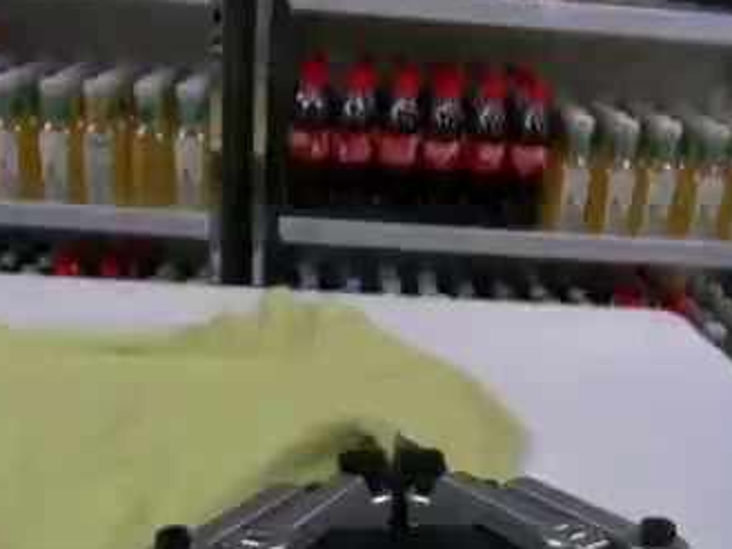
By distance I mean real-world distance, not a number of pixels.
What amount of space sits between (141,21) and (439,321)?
100.8 centimetres

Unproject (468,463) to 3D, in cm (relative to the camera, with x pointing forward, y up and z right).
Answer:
(45.9, -11.9, 6.5)

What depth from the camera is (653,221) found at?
122.9cm

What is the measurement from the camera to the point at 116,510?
37.9 centimetres

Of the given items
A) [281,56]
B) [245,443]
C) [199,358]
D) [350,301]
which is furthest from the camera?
[281,56]

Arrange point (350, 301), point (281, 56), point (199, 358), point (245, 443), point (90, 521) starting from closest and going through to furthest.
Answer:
point (90, 521)
point (245, 443)
point (199, 358)
point (350, 301)
point (281, 56)

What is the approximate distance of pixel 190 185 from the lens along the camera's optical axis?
47.33 inches

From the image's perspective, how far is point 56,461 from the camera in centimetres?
42.0

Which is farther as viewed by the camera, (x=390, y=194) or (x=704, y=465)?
(x=390, y=194)

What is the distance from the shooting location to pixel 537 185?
1233 millimetres

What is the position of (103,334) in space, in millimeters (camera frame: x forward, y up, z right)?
(587, -48, -209)

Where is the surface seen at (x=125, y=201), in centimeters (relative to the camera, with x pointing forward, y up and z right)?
(121.7, 11.9, -39.4)

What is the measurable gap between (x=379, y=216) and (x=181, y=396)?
75.0cm

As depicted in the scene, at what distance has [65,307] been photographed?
0.64 meters

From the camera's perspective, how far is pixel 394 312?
0.69 meters

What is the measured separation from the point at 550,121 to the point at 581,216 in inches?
6.61

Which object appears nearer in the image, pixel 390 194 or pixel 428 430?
pixel 428 430

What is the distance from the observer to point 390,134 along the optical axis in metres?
1.20

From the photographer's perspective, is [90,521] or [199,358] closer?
[90,521]

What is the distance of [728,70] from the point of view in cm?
149.3

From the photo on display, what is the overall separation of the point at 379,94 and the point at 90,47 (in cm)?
59.7

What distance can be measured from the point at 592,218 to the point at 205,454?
946 millimetres

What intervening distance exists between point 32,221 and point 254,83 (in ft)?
1.46
